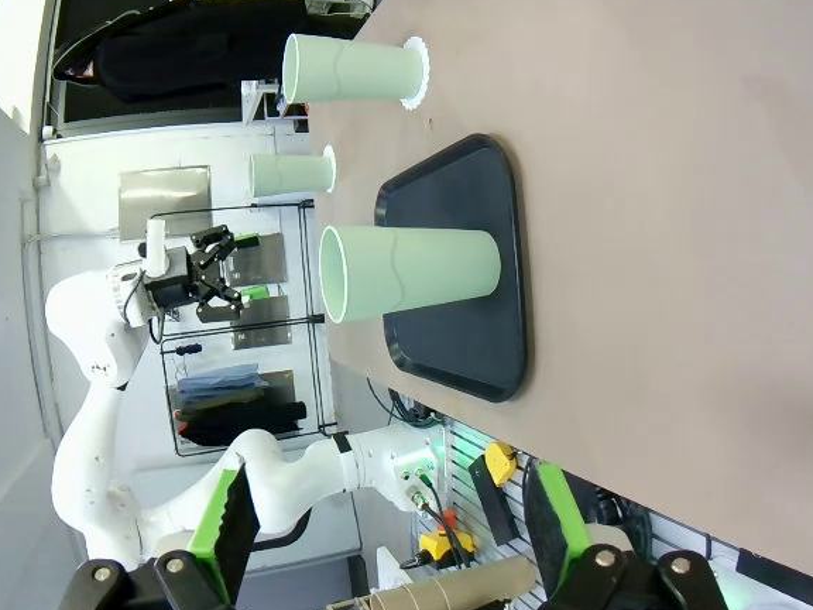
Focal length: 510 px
(1) For a two-finger grasp, how wide is the tray cup? (in mm)
Solution: Approx. 74 mm
(2) Can u tell how long the tray cup is
(in mm)
Solution: Approx. 173 mm
(3) Which is nearest the camera out of the cardboard tube and the tray cup?
Solution: The tray cup
